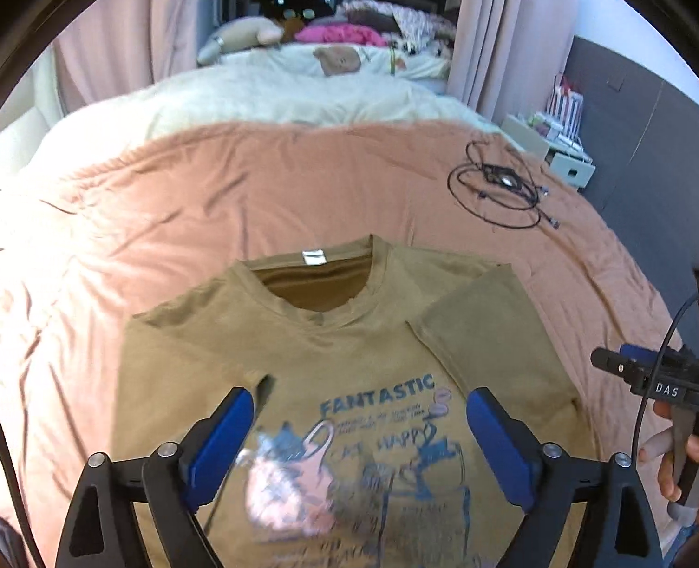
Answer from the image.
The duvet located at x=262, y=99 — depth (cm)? 60 centimetres
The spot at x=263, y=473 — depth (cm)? 20 centimetres
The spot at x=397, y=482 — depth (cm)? 20 centimetres
